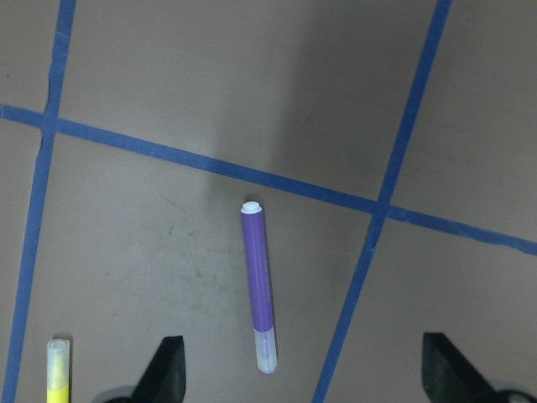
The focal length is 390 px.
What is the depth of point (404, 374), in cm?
32.6
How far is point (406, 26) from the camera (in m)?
0.264
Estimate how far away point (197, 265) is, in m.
0.294
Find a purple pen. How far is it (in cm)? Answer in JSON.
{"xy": [252, 217], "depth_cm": 27.6}
